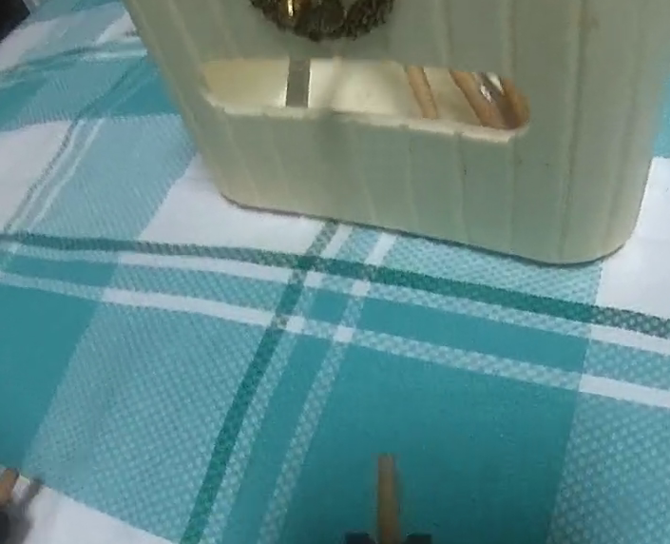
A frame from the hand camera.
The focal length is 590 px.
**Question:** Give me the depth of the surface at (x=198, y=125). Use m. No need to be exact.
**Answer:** 0.19

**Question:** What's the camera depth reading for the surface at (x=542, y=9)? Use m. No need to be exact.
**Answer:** 0.11

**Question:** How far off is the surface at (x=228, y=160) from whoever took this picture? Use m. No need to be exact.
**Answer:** 0.20

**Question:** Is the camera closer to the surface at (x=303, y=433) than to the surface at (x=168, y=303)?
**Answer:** Yes.

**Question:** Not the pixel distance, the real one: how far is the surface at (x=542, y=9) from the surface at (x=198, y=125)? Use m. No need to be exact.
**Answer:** 0.12

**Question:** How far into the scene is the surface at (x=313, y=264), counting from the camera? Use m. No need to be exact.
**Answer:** 0.19

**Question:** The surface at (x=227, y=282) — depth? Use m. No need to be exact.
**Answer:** 0.20

